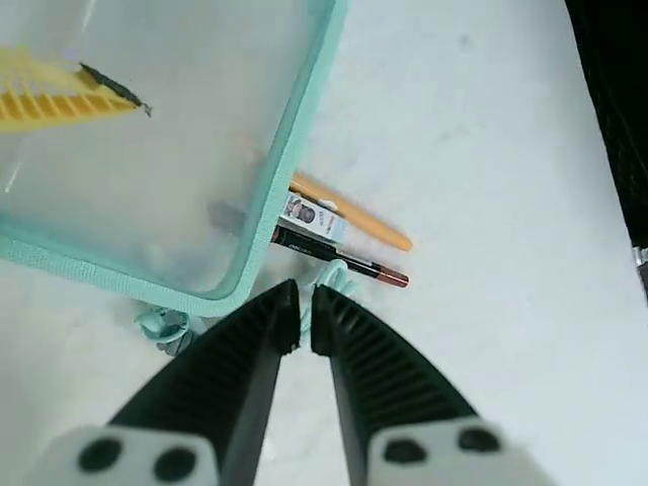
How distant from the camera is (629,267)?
42.0cm

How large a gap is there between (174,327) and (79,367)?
5.0 centimetres

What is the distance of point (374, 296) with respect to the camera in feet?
1.017

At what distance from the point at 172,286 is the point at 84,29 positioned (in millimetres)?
146

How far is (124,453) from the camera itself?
7.6 centimetres

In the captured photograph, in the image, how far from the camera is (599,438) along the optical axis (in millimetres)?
394

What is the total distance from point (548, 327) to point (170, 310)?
0.967ft

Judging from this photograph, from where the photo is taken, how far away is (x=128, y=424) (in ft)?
0.279

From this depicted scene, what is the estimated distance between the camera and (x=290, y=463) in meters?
0.280

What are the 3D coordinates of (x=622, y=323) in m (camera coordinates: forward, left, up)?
(0.413, -0.260, -0.072)

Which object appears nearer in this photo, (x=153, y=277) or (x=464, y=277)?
(x=153, y=277)

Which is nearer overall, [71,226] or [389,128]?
[71,226]

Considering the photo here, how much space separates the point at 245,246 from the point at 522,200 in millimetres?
234

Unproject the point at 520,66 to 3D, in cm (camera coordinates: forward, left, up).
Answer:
(37.7, -15.4, 14.6)

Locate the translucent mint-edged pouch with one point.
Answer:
[301,133]

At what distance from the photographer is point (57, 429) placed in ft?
0.757

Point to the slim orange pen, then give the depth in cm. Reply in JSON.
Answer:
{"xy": [354, 217], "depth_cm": 30.2}

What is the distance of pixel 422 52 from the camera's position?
33.9 centimetres
